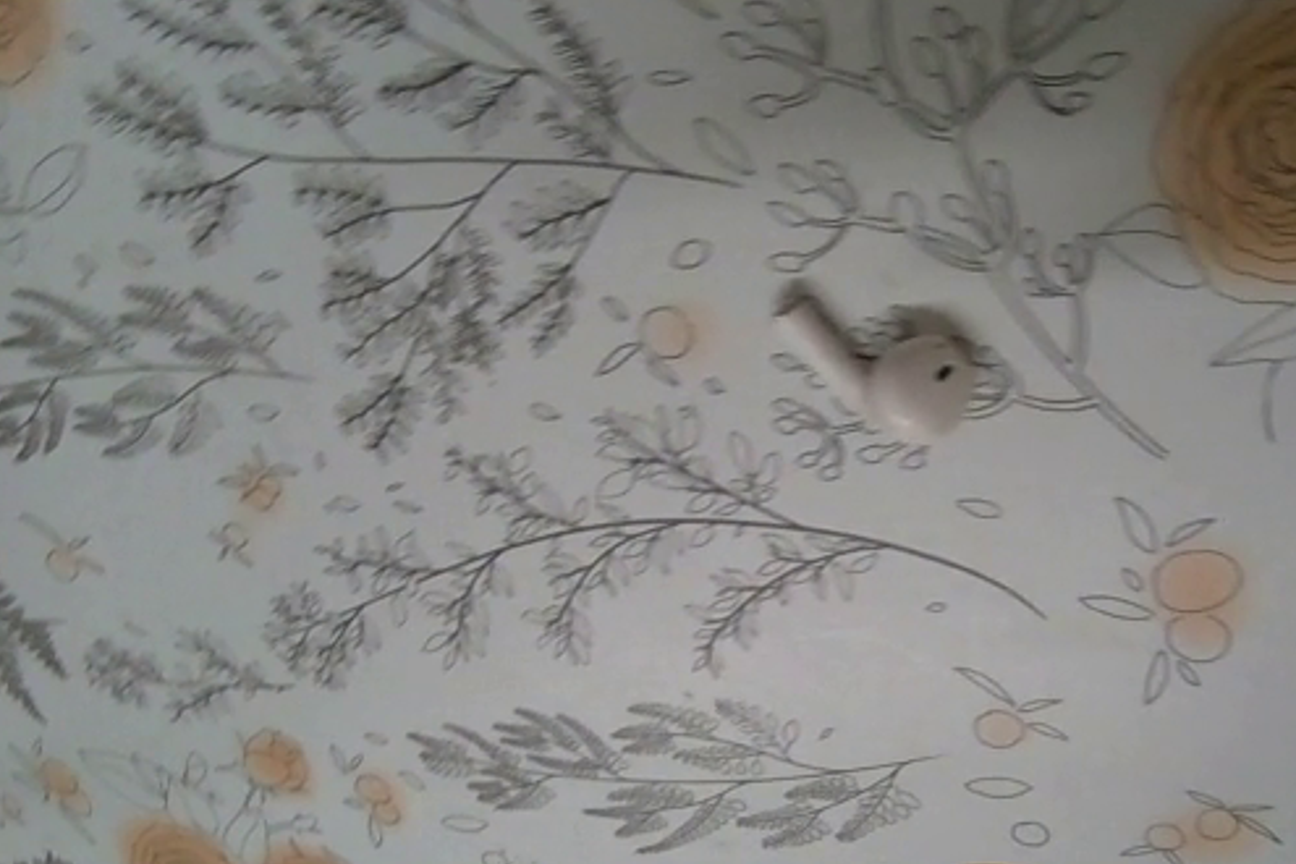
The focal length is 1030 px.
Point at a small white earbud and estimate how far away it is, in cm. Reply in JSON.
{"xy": [912, 388], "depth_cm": 15.0}
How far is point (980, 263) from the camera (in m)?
0.152
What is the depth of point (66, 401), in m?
0.212
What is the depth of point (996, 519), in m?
0.166
